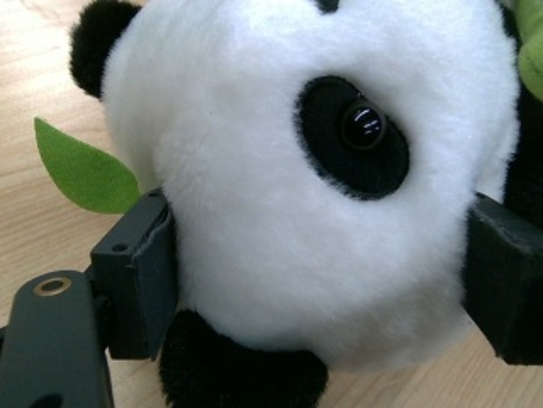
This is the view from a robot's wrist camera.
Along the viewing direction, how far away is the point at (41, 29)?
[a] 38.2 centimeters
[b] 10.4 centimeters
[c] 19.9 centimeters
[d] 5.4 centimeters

c

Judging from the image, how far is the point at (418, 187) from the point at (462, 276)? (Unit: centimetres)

2.1 centimeters

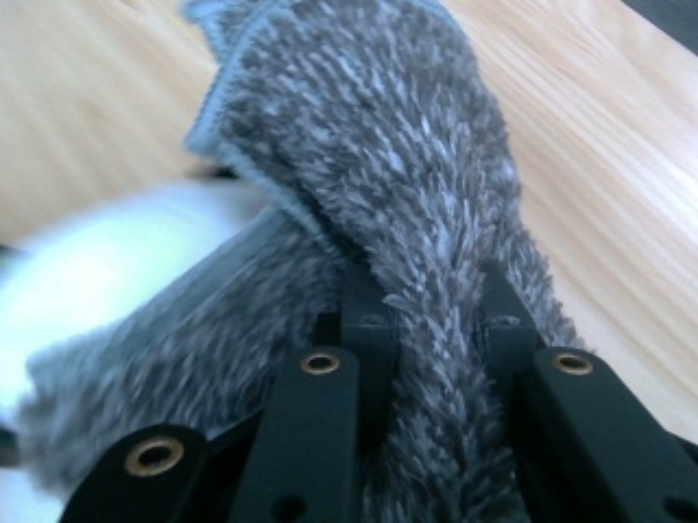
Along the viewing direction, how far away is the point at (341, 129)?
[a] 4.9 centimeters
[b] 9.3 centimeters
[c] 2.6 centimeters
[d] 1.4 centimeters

b

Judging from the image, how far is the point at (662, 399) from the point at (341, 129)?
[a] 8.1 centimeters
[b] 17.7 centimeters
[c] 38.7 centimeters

b

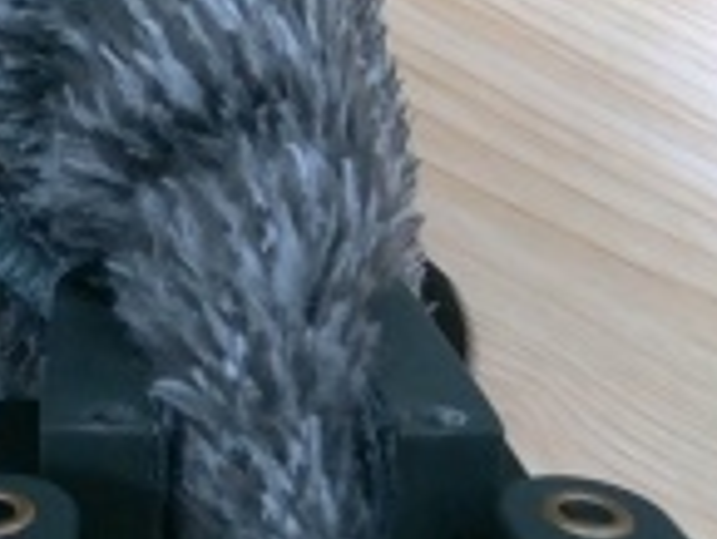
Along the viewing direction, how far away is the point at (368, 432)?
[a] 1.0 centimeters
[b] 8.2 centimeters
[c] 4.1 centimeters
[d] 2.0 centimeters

b

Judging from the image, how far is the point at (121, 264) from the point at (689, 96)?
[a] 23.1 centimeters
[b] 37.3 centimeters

a

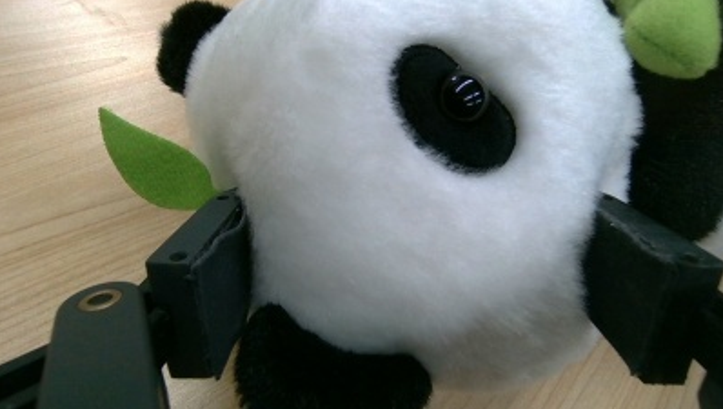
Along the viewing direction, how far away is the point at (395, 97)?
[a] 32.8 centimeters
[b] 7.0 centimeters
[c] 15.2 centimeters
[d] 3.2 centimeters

b

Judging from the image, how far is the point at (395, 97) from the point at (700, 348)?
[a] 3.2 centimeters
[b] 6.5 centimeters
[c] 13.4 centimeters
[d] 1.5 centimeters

b

